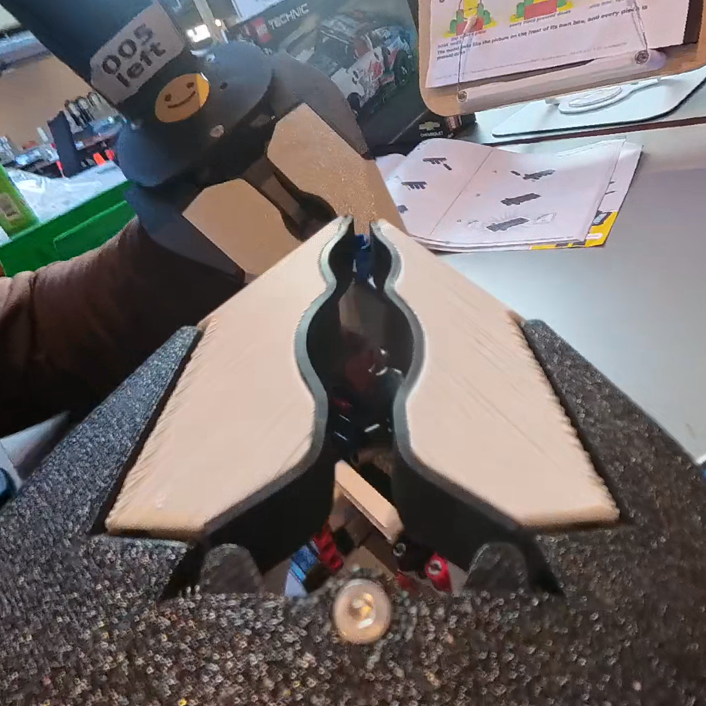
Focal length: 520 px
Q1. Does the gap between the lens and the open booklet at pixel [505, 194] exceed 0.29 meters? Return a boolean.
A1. True

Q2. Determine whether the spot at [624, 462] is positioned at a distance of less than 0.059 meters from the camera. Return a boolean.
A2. False

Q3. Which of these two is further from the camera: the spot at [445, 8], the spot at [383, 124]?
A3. The spot at [383, 124]

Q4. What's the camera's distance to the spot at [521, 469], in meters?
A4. About 0.073 meters

